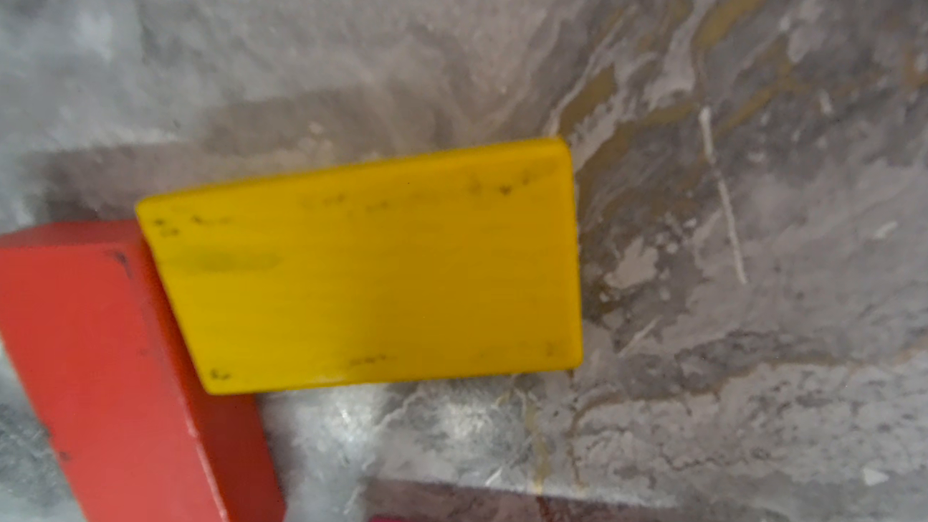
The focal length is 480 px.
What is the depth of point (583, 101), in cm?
6.9
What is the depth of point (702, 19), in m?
0.06
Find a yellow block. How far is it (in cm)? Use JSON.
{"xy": [395, 270], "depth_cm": 6.5}
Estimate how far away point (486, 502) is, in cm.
9.8
